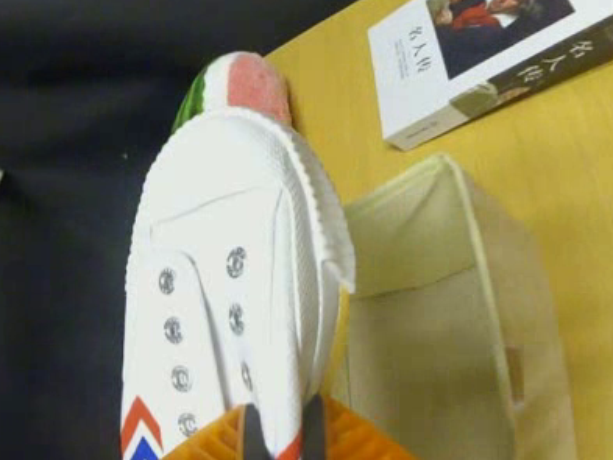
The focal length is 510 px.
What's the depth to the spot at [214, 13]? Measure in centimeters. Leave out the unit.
74.1
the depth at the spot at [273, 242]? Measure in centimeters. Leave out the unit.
14.3
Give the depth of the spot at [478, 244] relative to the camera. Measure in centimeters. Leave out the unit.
24.2
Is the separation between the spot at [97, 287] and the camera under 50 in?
Yes
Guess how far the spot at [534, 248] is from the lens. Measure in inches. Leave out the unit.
14.6
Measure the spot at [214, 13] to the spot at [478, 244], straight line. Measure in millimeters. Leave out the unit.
683
